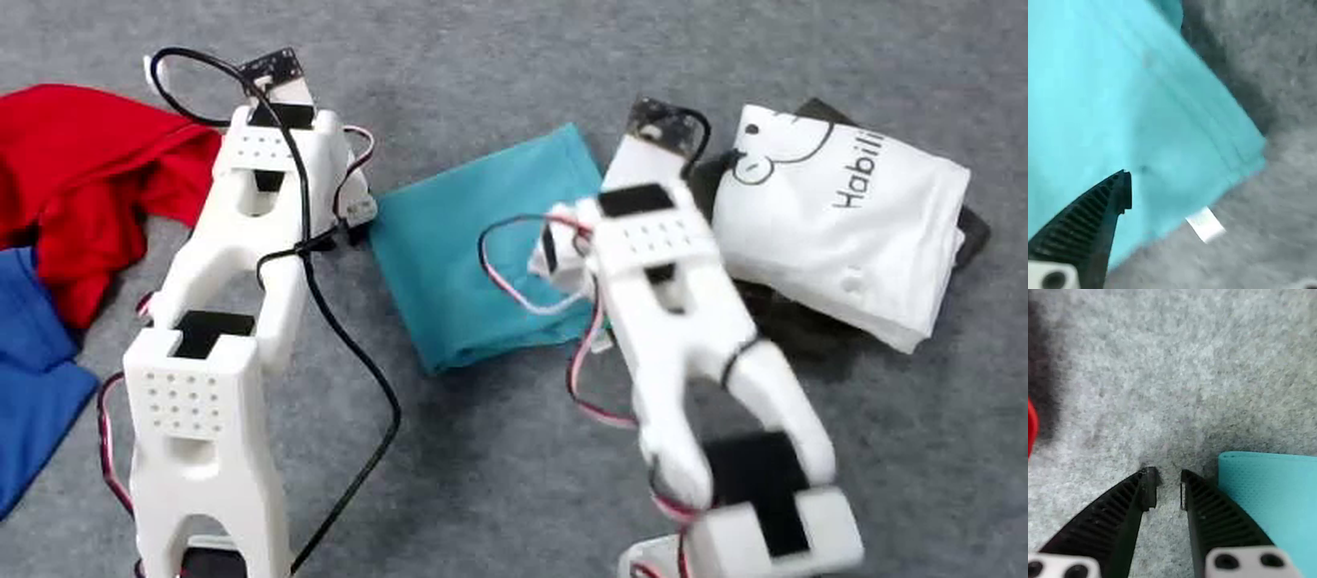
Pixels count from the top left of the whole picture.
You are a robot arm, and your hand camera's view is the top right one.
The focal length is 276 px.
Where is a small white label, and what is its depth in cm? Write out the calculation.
Pixel: (1206, 225)
Edge pixels: (1195, 232), (1215, 217)
Apparent size = sqrt((1215 - 1195)^2 + (232 - 217)^2) = 25 px
Actual size ≈ 1.5 cm
Depth = focal length * actual size / apparent size = 276 * 1.5 / 25 = 16.6 cm
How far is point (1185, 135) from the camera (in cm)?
13.4
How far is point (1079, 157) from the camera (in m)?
0.151
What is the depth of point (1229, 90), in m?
0.132
